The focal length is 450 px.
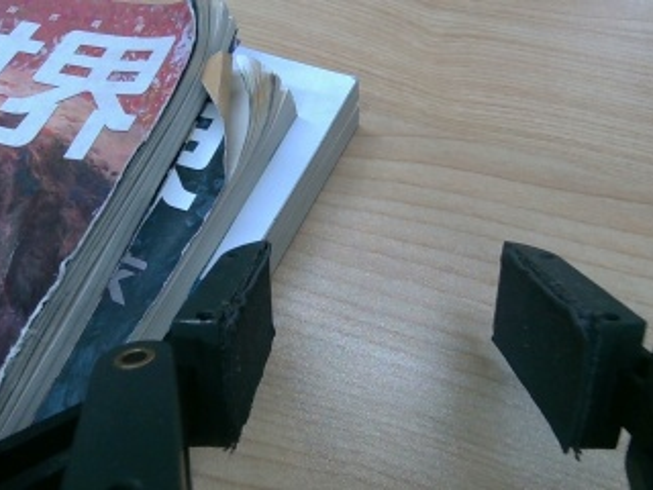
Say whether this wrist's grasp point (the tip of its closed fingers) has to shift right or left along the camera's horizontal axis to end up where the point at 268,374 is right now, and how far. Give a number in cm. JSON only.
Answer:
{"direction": "left", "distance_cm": 2.9}

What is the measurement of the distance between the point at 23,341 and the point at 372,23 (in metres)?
0.156

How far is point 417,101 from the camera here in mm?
155

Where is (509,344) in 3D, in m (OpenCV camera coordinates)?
(0.039, 0.021, 0.093)

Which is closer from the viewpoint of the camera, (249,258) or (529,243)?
(249,258)

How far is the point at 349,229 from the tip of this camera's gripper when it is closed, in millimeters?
25

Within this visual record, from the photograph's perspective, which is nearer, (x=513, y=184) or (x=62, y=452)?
(x=62, y=452)

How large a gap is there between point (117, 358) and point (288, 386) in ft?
0.184

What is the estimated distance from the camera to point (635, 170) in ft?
0.451

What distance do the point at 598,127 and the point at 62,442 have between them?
168 millimetres

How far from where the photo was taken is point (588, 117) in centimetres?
14.8

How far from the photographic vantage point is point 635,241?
4.99 inches

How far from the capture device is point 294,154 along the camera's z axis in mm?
122

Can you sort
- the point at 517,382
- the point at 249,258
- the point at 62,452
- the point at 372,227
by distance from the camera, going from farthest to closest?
1. the point at 372,227
2. the point at 517,382
3. the point at 249,258
4. the point at 62,452

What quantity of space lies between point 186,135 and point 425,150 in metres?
0.075

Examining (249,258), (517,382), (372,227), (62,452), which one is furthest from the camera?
(372,227)

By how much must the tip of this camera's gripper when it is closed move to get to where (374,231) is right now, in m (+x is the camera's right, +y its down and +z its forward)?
(0.001, -0.010, 0.021)

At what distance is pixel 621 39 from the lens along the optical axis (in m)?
0.164

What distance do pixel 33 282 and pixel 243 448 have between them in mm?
59

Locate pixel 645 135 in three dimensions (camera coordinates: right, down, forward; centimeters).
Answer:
(10.8, -3.7, 14.3)

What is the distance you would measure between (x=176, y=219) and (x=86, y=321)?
28 mm

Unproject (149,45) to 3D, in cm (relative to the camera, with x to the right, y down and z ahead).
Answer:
(-4.6, -5.3, 11.9)

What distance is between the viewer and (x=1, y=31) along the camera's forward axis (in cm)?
13.0

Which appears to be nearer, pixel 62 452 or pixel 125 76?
pixel 62 452

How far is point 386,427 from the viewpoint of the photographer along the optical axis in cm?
10.8

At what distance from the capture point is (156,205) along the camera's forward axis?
0.351ft

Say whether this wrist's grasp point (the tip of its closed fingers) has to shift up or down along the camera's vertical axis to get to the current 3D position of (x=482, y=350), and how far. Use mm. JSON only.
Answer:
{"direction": "down", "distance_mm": 21}
